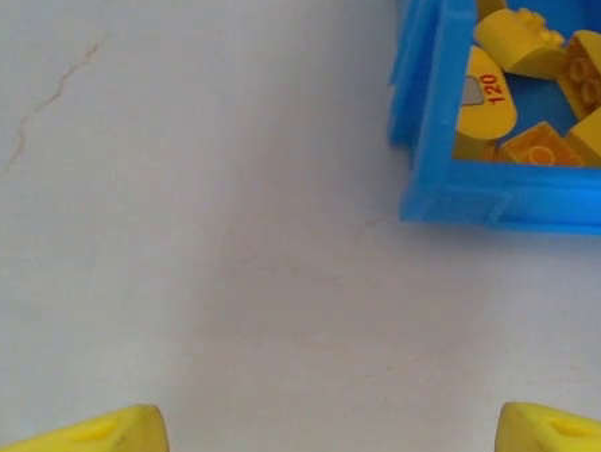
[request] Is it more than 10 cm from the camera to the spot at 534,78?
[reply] yes
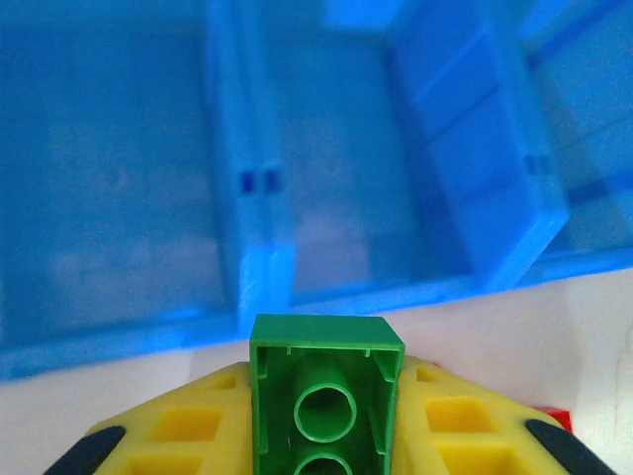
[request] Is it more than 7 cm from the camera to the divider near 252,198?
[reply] yes
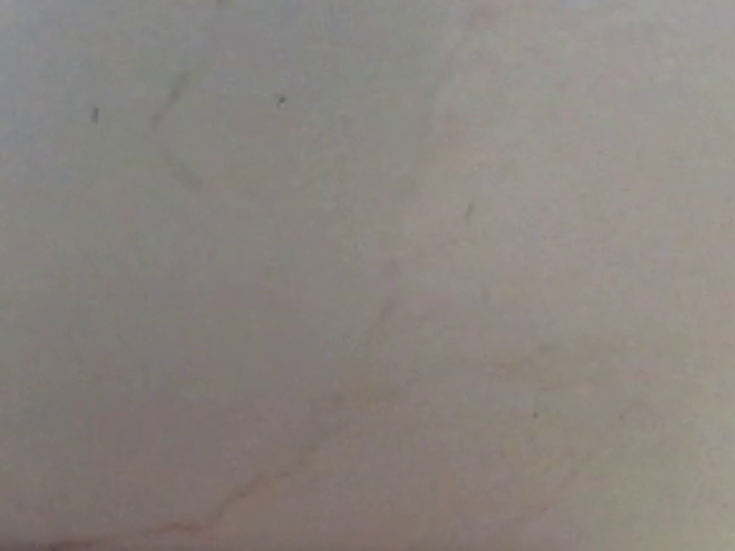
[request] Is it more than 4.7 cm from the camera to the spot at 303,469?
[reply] yes
